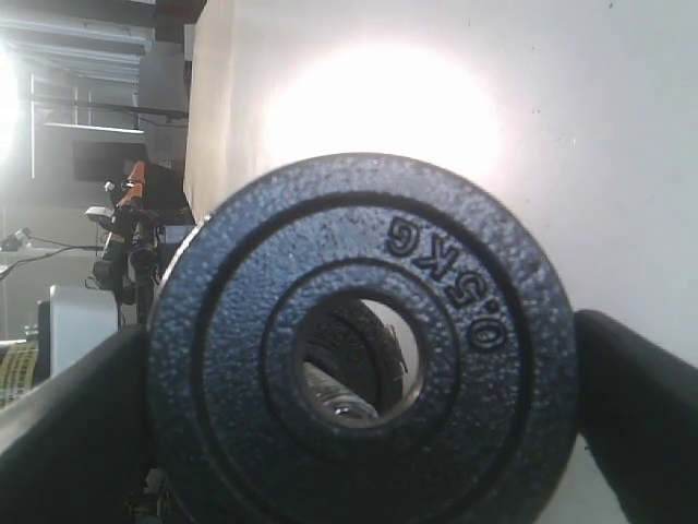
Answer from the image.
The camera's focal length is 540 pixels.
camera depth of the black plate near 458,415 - 3.7 inches.
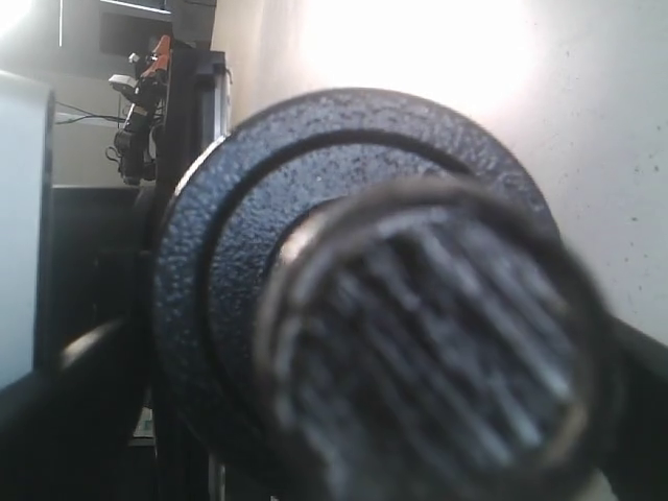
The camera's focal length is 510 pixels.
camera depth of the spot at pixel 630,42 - 6.6 inches.
